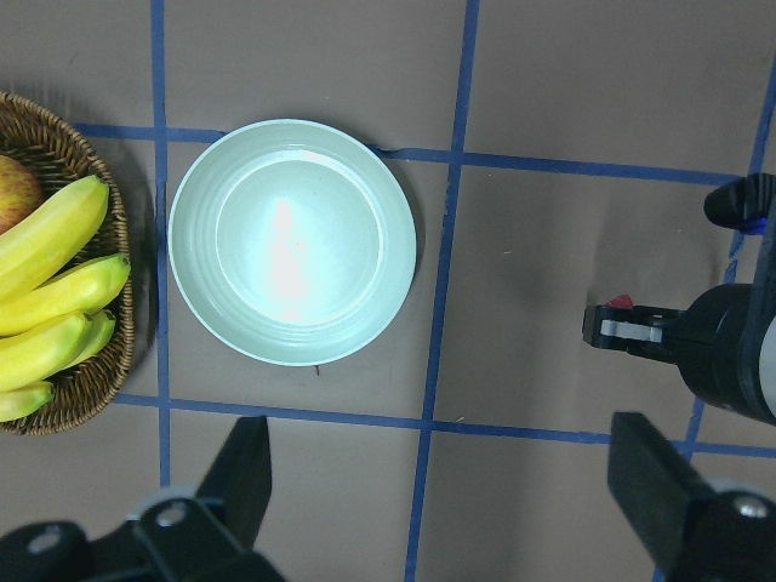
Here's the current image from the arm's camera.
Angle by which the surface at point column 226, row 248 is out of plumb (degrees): 87
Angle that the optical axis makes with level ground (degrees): 75
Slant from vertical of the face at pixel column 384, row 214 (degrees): 63
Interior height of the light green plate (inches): 0.7
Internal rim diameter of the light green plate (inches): 7.3
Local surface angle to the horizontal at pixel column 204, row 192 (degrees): 30
